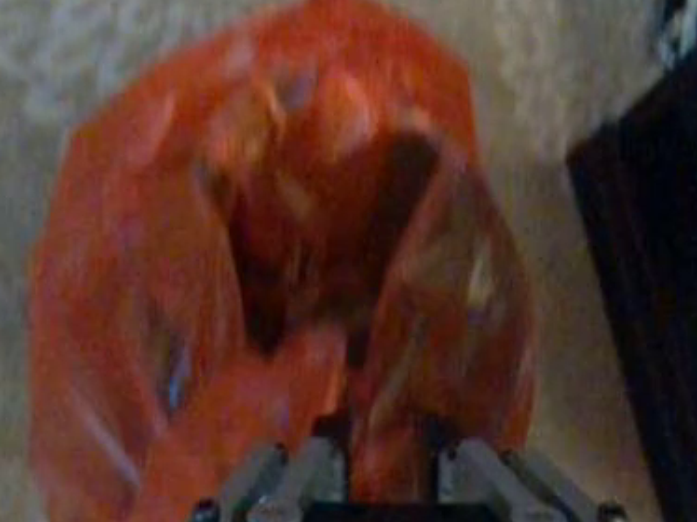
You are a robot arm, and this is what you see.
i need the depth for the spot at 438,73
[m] Close to 0.384 m.
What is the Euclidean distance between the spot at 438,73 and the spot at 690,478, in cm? approx 47.8 cm
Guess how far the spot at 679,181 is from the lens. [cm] Close to 65.1 cm.
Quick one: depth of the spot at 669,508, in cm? Somewhere near 65.5 cm.
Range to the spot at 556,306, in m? The depth is 0.700 m.
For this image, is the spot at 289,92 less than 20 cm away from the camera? No
